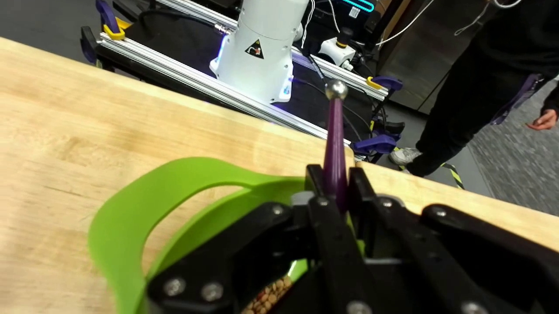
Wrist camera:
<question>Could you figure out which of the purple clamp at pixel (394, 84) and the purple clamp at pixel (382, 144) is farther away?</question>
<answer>The purple clamp at pixel (394, 84).</answer>
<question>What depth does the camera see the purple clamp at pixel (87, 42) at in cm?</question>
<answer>66.9 cm.</answer>
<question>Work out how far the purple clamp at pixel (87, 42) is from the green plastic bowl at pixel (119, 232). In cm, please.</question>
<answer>67.2 cm.</answer>
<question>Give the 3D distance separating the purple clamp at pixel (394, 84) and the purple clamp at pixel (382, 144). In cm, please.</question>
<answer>26.6 cm.</answer>
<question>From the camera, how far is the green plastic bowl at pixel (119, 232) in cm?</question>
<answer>14.9 cm.</answer>
